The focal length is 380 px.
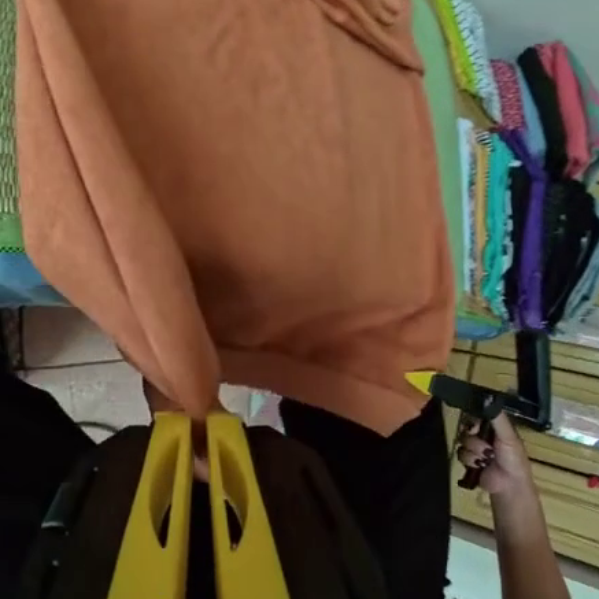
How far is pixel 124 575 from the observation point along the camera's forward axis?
2.12 inches

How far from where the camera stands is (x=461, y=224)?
2.683ft

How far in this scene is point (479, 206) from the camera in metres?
0.84

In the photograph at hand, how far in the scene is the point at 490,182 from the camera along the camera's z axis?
0.84 metres

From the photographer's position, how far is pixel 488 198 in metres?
0.84

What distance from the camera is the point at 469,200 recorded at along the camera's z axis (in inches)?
33.32

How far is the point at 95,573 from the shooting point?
0.172 ft
